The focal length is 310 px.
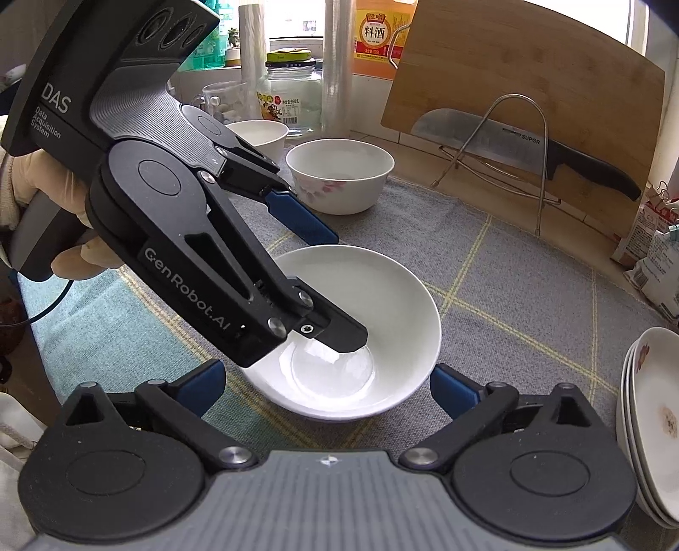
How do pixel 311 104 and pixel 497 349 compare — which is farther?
pixel 311 104

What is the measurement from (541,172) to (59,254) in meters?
0.43

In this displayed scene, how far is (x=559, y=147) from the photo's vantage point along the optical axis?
9.80 inches

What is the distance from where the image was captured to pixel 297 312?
11.0cm

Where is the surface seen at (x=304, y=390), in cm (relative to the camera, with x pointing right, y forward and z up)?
(-1.2, 15.8, -5.1)

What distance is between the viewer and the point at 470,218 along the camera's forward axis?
0.32 meters

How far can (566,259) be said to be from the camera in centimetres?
28.2

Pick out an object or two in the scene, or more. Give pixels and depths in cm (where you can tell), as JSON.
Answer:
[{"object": "glass jar", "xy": [293, 93]}, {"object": "flowered bowl", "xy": [340, 174]}, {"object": "plain white bowl", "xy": [374, 305], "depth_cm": 17.3}]

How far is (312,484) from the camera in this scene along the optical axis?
49 mm

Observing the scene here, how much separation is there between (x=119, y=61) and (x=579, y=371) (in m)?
0.33

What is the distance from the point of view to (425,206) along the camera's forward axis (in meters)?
0.33

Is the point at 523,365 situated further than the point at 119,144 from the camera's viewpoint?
Yes

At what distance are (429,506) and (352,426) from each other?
134mm

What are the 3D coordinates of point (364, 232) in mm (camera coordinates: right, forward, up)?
(34, 293, 55)

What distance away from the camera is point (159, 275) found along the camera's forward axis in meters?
0.08

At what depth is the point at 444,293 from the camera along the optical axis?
24.4 centimetres

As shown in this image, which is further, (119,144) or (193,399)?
(193,399)

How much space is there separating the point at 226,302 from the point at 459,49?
1.341 feet
